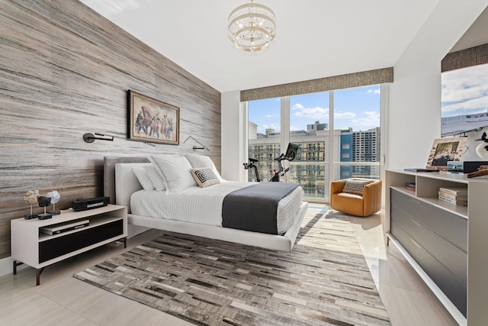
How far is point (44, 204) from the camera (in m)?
1.786
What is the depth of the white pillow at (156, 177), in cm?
262.1
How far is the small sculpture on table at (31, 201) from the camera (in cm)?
173.9
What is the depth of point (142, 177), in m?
2.656
